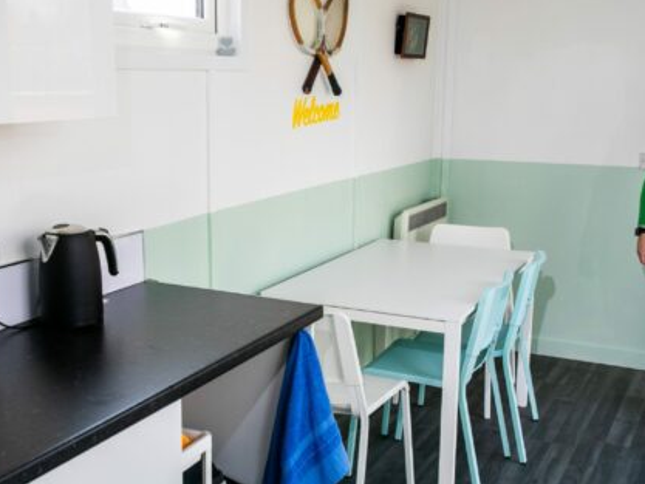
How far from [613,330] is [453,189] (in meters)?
1.10

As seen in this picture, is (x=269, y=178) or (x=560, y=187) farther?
(x=560, y=187)

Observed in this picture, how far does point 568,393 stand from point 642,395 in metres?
0.34

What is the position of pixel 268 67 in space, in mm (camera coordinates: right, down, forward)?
(-194, -616, 3157)

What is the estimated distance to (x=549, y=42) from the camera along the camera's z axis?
4564 millimetres

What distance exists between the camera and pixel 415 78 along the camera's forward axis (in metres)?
4.49

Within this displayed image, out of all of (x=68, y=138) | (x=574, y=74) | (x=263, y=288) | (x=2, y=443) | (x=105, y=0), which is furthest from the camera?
(x=574, y=74)

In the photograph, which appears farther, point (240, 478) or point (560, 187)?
point (560, 187)

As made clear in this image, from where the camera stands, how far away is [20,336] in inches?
78.5

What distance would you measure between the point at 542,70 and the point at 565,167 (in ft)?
1.66

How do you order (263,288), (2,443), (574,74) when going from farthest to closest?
(574,74)
(263,288)
(2,443)

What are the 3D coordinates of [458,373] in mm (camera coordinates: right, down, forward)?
(441, 429, 2908)

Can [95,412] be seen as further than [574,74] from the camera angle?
No

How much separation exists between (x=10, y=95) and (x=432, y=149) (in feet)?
11.2

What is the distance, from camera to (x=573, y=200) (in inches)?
182

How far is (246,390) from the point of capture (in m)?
2.27

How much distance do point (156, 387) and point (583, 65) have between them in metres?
3.45

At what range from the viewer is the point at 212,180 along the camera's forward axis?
2.88m

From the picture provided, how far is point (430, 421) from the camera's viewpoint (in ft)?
12.5

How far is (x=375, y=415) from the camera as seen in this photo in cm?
377

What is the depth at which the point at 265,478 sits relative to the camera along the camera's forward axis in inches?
88.9

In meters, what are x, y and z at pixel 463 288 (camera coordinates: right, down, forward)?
(0.50, 0.17, 3.20)

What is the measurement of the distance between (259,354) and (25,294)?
0.58m
